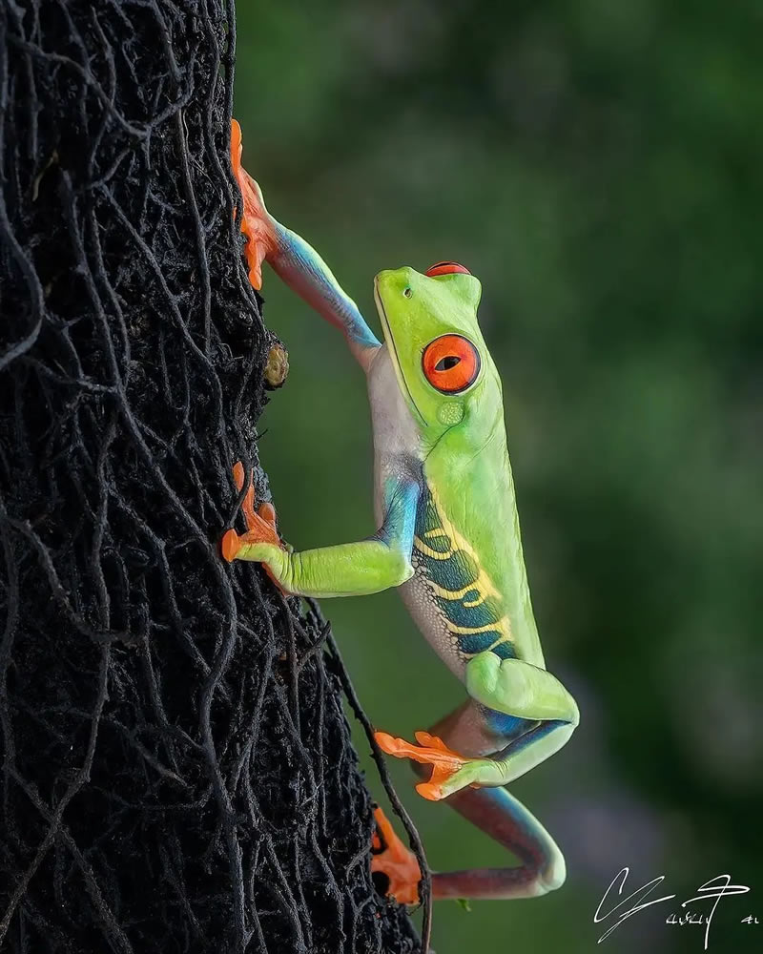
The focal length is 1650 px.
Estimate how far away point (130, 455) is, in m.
0.162
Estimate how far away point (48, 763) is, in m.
0.167
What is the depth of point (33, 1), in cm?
15.0
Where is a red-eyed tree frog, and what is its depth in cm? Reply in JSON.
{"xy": [434, 550], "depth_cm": 19.9}
